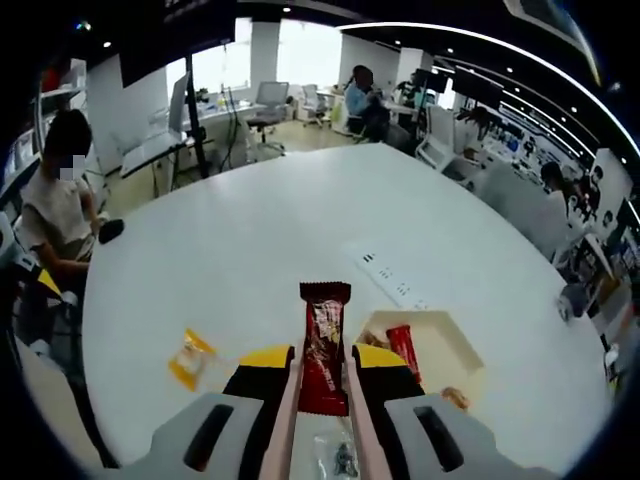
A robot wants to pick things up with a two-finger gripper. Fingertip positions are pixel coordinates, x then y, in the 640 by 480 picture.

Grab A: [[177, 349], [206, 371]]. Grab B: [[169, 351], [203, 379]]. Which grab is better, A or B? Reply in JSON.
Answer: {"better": "A", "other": "slips"}

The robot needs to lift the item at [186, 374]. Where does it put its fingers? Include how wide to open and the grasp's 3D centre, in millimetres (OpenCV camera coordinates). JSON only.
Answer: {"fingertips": [[178, 348], [207, 372]], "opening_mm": 57, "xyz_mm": [-174, 150, 209]}

